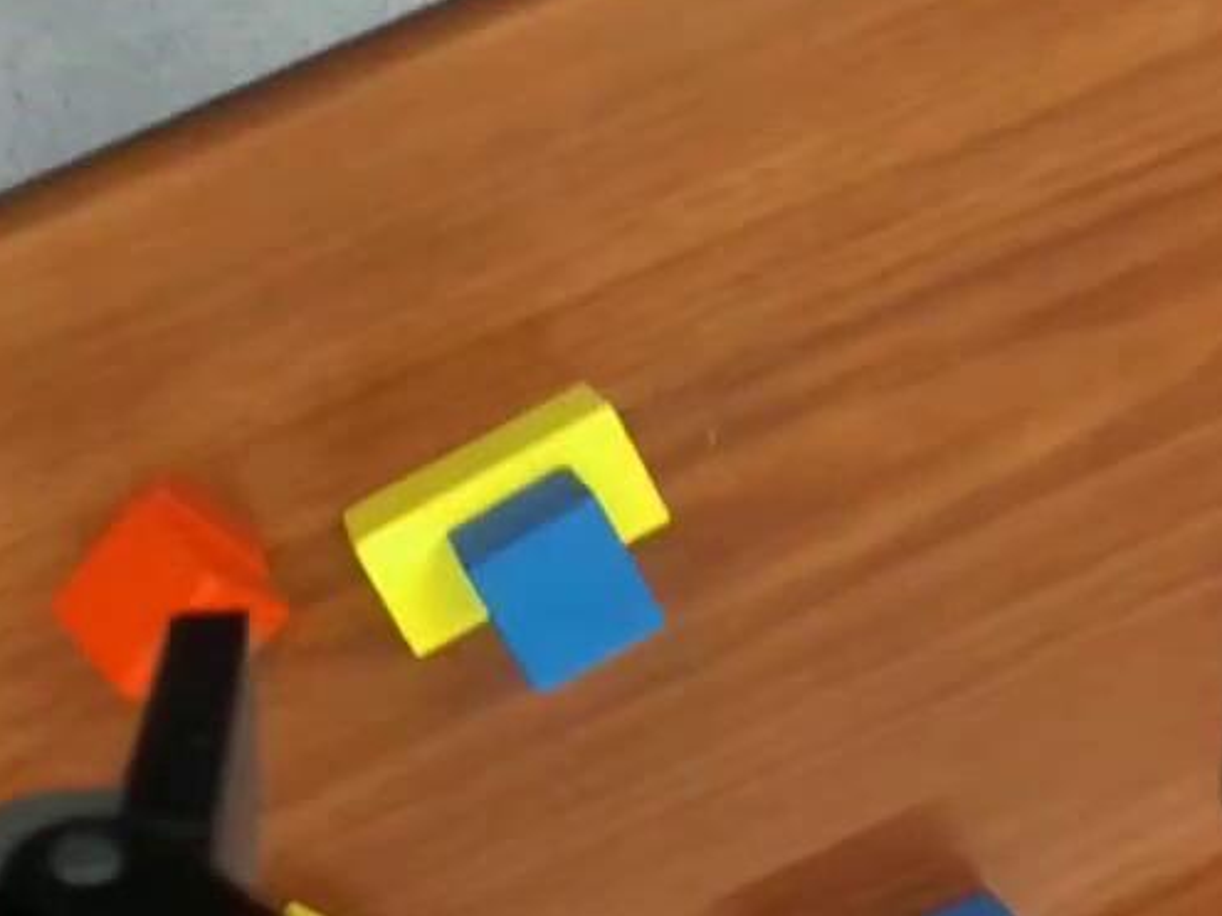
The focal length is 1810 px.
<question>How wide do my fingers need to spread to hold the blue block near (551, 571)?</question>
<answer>2.9 cm</answer>
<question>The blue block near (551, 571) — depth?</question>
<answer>34.6 cm</answer>
